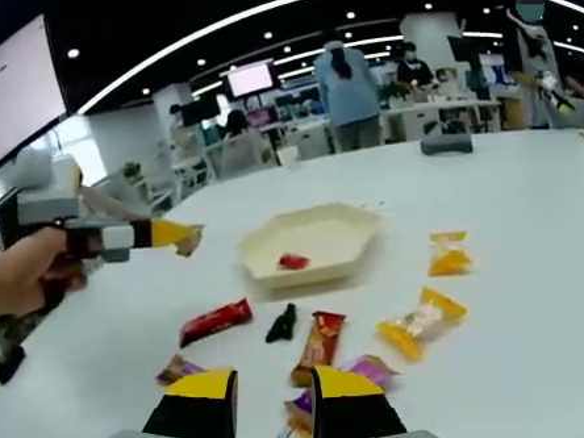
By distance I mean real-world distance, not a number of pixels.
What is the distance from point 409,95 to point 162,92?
4497 mm

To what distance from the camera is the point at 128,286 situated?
471 millimetres

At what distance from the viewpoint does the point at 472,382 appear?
0.153m

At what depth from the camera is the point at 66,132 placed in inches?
134.87

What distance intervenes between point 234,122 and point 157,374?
2.337 meters

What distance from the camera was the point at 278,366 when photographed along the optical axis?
22.9 centimetres

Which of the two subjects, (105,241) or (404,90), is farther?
(404,90)

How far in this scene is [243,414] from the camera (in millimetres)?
184

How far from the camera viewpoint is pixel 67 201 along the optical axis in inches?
7.42

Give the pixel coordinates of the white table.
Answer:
[559, 347]

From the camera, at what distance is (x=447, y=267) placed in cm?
27.6

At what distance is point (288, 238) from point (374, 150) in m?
0.651

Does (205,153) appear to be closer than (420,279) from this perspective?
No

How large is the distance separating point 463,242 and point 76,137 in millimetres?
5339

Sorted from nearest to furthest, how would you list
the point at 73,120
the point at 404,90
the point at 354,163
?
the point at 354,163, the point at 404,90, the point at 73,120

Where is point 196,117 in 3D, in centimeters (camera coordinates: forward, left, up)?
(358.7, 131.7, 145.0)

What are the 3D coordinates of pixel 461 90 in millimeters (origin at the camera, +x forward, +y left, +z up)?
(3975, -3068, 2373)

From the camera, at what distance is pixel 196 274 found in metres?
0.444
